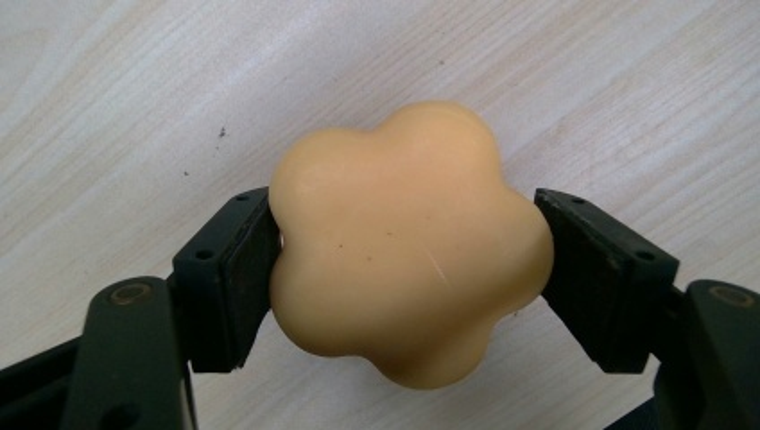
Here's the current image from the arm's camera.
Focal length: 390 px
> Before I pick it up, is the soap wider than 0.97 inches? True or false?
True
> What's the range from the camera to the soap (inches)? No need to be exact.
Its depth is about 3 inches.
